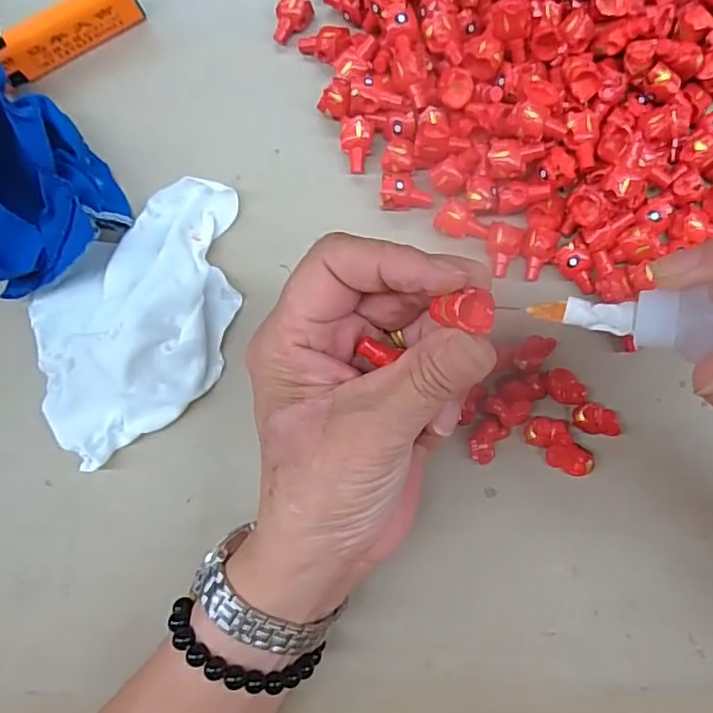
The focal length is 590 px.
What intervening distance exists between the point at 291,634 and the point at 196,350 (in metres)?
0.131

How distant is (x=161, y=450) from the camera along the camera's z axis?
11.51 inches

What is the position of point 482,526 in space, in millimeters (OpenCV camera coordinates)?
(61, 80, 272)

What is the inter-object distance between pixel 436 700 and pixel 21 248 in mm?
282

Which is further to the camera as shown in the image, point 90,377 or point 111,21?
point 111,21

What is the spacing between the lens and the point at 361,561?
0.215 m

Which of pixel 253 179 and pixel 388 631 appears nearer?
pixel 388 631

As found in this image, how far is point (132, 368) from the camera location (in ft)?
0.897

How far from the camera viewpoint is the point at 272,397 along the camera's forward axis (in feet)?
0.670

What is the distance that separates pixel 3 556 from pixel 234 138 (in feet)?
0.757

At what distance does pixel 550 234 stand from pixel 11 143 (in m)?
0.249

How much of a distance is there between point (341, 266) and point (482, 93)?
14.8cm

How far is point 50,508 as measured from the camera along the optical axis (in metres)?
0.294

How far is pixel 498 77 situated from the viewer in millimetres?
276

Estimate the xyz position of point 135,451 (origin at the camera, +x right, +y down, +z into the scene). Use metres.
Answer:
(-0.103, 0.046, 0.294)

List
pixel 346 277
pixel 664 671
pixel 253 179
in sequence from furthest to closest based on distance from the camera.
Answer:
pixel 253 179 → pixel 664 671 → pixel 346 277

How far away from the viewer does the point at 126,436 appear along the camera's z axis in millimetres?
288

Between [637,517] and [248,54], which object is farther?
[248,54]

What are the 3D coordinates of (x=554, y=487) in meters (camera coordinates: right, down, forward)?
(0.094, 0.061, 0.267)

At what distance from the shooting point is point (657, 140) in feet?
0.876

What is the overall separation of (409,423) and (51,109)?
0.234 m

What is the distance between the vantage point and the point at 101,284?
0.980 feet

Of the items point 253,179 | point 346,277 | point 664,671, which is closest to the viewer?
point 346,277
